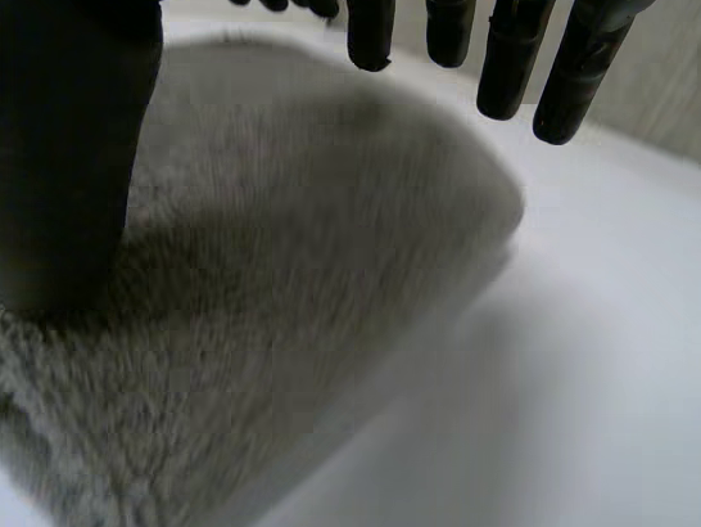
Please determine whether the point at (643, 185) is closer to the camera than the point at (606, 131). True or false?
True.
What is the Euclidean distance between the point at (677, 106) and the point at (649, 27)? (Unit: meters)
0.095
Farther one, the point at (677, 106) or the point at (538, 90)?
point at (538, 90)
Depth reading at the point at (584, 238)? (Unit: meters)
0.373
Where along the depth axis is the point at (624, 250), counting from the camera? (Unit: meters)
0.369
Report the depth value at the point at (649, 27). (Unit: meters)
0.562
